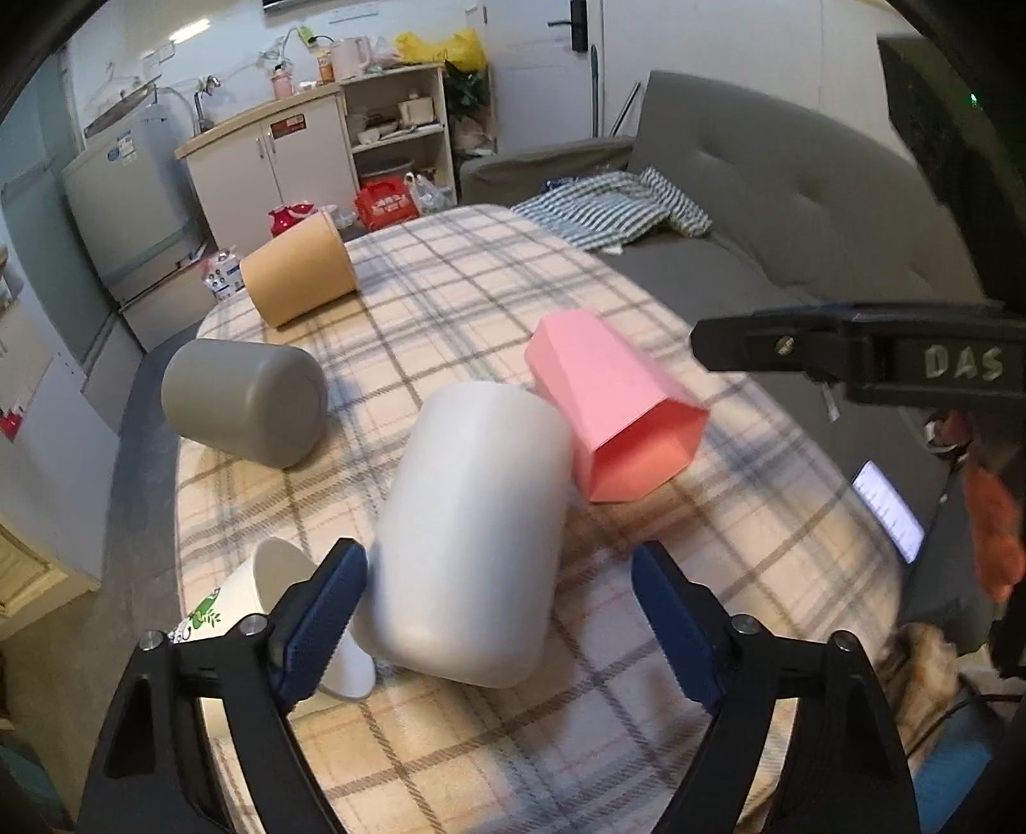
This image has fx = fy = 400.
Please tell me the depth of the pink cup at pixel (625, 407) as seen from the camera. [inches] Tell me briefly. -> It's about 6 inches away.
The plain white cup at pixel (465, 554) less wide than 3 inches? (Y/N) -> Y
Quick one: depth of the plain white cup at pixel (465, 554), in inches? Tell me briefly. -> Somewhere near 4 inches.
